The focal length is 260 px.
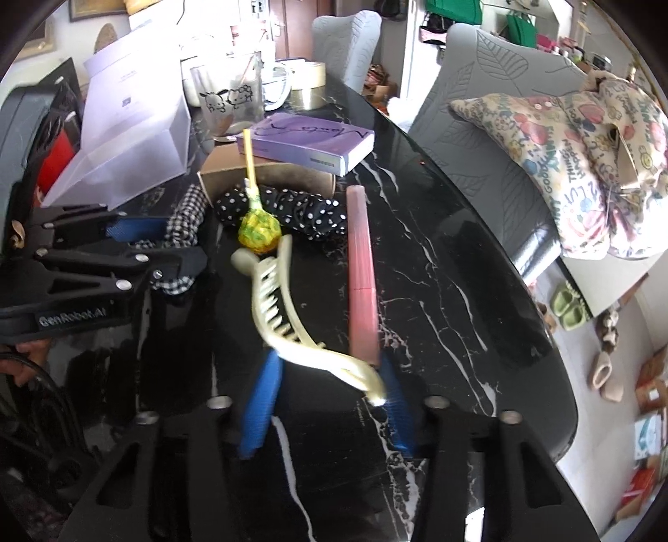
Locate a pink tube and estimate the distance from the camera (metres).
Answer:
[360,267], 0.148 metres

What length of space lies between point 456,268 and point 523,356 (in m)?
0.07

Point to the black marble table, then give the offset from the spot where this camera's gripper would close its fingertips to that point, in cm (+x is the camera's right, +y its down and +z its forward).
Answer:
(438,259), offset (7.3, -5.4, 3.3)

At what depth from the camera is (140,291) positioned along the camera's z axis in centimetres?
9.4

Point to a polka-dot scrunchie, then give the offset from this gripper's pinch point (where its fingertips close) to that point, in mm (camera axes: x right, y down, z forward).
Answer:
(292, 211), offset (-23, -83, 28)

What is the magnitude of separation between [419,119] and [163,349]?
567 millimetres

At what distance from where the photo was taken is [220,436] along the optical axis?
60 millimetres

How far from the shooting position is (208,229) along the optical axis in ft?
0.59

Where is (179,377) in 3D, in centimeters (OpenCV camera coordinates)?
(-8.4, 5.2, 12.1)

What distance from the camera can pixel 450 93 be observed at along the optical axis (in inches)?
13.51

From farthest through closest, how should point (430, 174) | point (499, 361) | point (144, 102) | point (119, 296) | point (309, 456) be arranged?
point (144, 102) → point (430, 174) → point (499, 361) → point (309, 456) → point (119, 296)

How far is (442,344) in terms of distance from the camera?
0.13 m

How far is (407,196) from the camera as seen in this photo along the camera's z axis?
0.20 metres

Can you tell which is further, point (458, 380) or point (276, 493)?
point (458, 380)

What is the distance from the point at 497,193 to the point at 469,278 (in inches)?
9.67

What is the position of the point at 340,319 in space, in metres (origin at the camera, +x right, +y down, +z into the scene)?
(0.006, 0.019, 0.140)

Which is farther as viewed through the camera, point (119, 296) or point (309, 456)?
point (309, 456)

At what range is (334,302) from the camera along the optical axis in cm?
14.6

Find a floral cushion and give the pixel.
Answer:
(584, 159)

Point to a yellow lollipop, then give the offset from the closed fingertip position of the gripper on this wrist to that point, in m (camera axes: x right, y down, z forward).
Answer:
[257, 227], offset (-0.043, -0.070, 0.016)

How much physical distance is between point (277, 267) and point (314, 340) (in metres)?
0.05

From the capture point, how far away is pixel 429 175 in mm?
217
